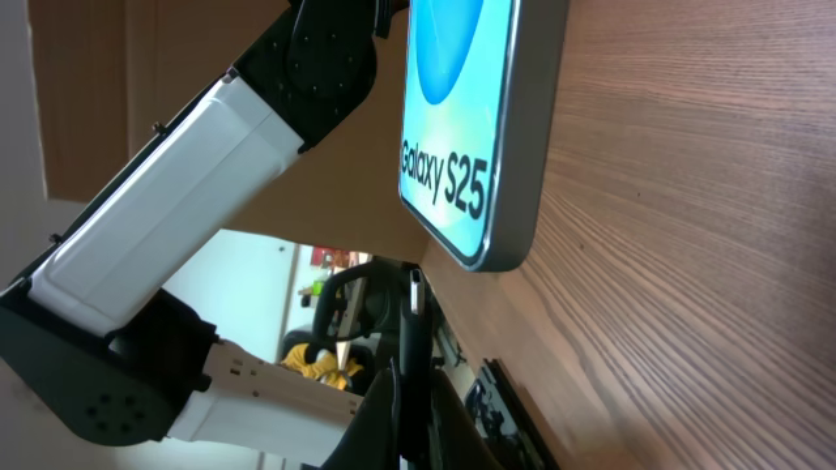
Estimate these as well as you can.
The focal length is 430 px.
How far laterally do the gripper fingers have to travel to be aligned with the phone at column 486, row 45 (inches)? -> 0.4 inches right.
